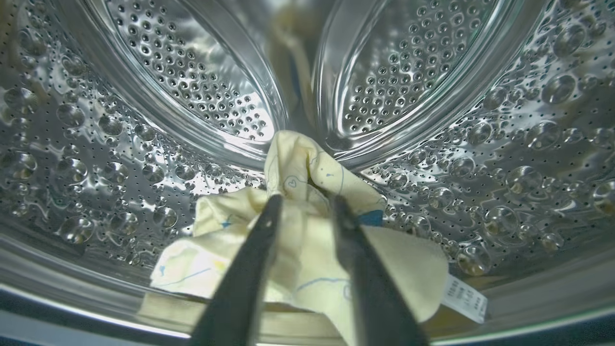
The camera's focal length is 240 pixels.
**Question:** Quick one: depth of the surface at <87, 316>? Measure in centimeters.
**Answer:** Depth: 13.3 centimeters.

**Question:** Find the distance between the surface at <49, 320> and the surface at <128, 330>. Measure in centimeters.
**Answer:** Just about 4.1 centimeters.

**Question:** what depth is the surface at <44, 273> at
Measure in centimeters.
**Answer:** Around 13.1 centimeters.

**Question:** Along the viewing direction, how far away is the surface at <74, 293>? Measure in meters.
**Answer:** Somewhere near 0.135 meters.

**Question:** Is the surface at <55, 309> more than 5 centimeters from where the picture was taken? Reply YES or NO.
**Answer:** YES

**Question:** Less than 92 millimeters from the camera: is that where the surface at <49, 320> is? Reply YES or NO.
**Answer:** NO

